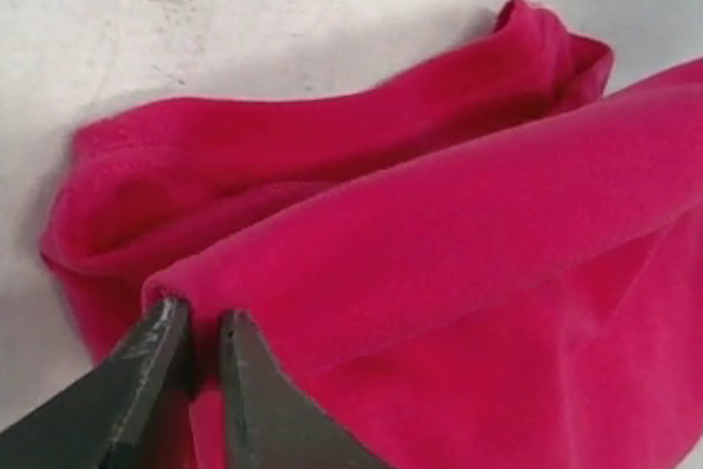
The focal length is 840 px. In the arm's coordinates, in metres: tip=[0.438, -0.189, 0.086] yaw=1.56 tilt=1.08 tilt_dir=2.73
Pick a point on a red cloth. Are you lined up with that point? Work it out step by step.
Red cloth: at (491, 257)
Spot straight below the gripper: (46, 310)
Error right in the image: about 0.076 m
Error up in the image: about 0.014 m
Image right, in the arm's axes = (cos(yaw), sin(yaw)) = (cos(1.56), sin(1.56)) = (0.011, 1.000)
Image up, in the arm's axes = (-sin(yaw), cos(yaw)) = (-1.000, 0.011)
Move = error right * image right + error up * image up = 0.076 * (0.011, 1.000) + 0.014 * (-1.000, 0.011) = (-0.013, 0.076) m
Target = tip + move = (0.438, -0.189) + (-0.013, 0.076) = (0.425, -0.113) m
Length of the move = sqrt((-0.013)^2 + 0.076^2) = 0.077 m
Lined up (within 0.02 m)? 0.077 >= 0.02, so no
